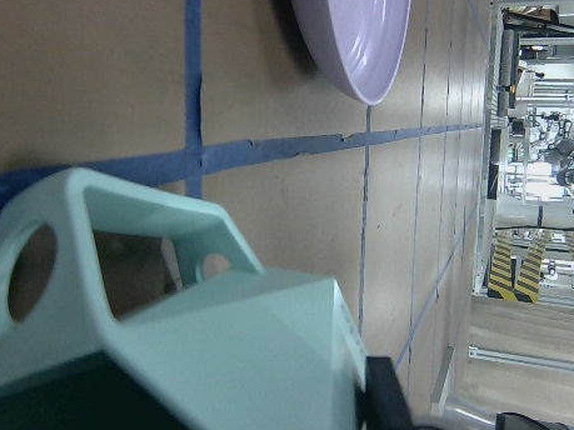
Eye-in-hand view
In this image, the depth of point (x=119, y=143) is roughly 6.3 in.
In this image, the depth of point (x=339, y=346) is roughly 6.0 in.
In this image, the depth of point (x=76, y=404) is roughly 5.3 in.
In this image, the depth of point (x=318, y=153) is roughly 12.5 in.
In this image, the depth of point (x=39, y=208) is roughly 4.7 in.
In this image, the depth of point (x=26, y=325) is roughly 4.1 in.
